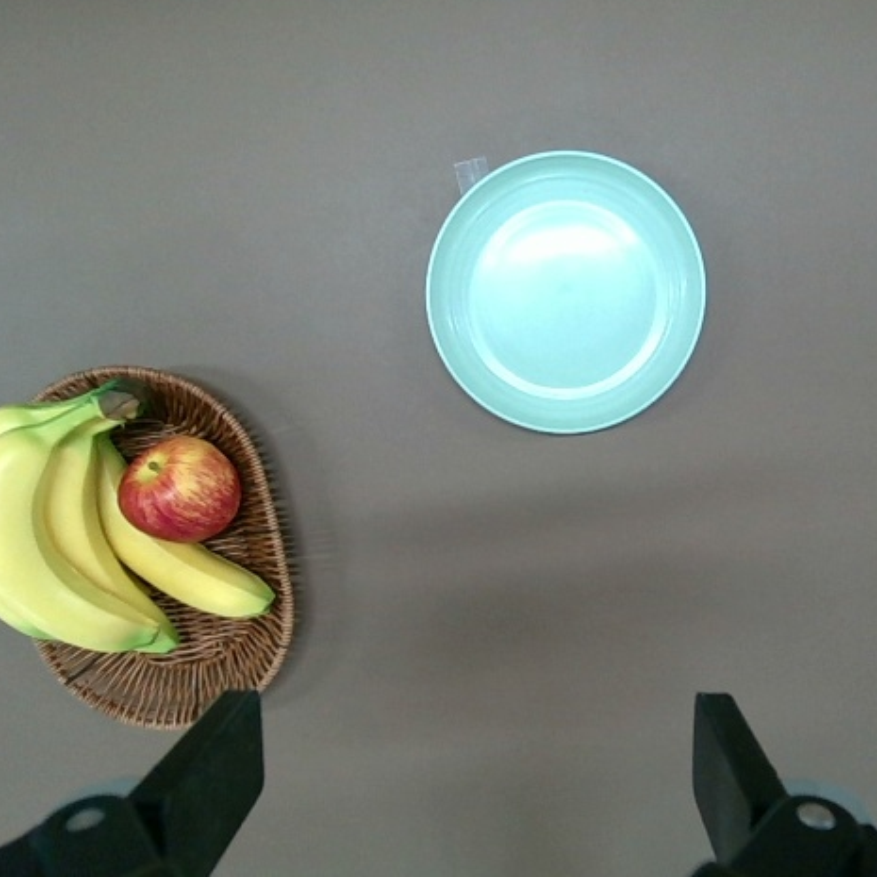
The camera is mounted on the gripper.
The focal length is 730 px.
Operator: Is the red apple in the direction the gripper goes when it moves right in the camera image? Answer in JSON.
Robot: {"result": "no"}
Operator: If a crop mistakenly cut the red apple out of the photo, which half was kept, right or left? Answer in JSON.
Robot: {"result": "right"}
